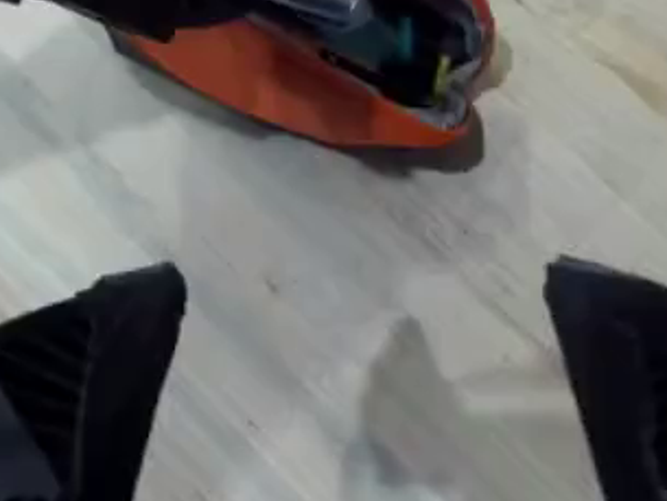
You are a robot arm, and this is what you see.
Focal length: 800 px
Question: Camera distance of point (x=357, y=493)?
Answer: Approximately 43.5 centimeters

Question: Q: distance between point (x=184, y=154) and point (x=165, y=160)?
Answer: Approximately 1.3 centimeters

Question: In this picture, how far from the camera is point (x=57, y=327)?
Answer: Approximately 15.6 centimeters

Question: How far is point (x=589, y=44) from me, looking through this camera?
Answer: Approximately 42.2 centimeters

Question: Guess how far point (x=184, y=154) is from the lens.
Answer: Approximately 47.1 centimeters

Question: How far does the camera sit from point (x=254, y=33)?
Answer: Approximately 40.7 centimeters

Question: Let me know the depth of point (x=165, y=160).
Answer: Approximately 47.4 centimeters

